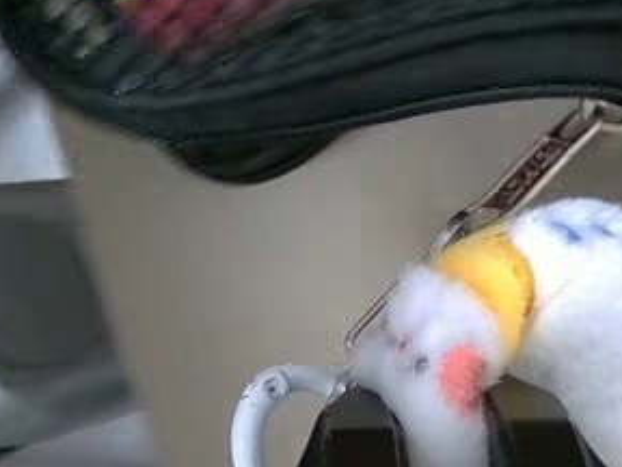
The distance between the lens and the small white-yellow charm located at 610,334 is 92mm.
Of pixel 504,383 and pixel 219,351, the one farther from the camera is pixel 219,351.
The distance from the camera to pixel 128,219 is 186mm.
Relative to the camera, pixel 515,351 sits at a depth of 89mm.
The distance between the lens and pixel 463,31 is 140mm.
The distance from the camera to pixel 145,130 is 157mm.
